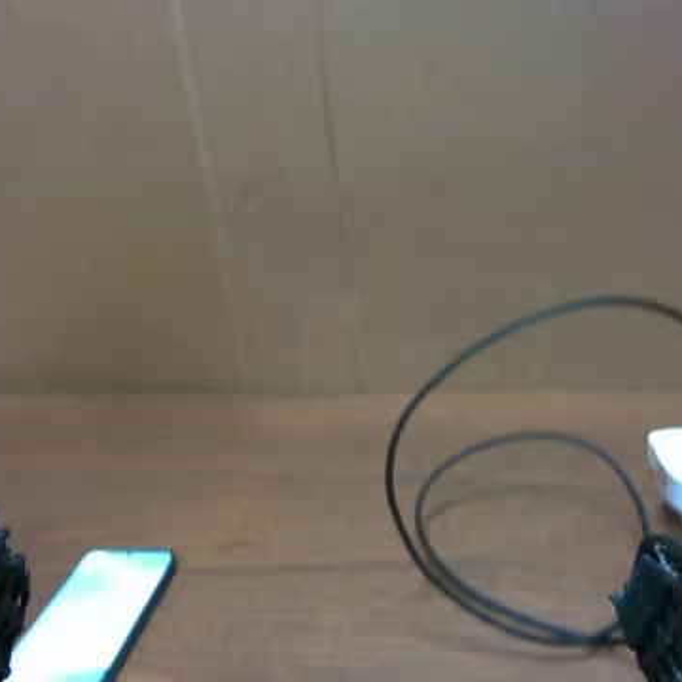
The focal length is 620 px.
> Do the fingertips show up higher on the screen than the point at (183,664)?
yes
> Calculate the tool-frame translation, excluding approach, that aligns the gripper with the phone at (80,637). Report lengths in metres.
0.162 metres left; 0.262 metres down
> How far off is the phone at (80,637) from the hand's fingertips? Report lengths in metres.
0.367 metres
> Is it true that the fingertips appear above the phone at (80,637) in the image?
yes
